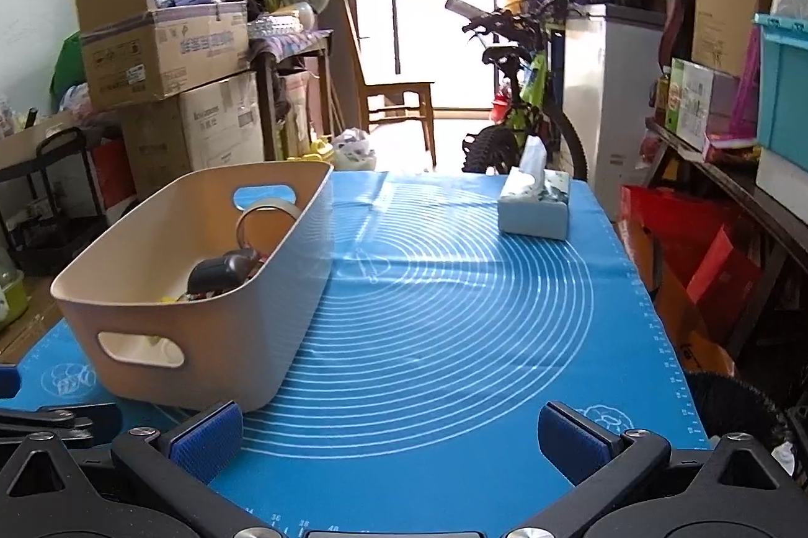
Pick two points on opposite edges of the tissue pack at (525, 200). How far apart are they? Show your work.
Physical span: about 8.9 cm
Endpoints: (498, 197), (568, 206)
Span in the image = sqrt((568 - 498)^2 + (206 - 197)^2) = 71 px
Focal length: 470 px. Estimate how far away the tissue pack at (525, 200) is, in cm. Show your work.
Depth = focal length * physical span / span in the image = 470 * 8.9 / 71 = 58.9 cm
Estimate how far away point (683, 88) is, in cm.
96.3
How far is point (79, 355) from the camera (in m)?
0.42
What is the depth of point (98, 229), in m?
1.13
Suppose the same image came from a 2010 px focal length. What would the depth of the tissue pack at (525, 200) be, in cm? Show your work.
Depth = focal length * physical span / span in the image = 2010 * 8.9 / 71 = 252.0 cm
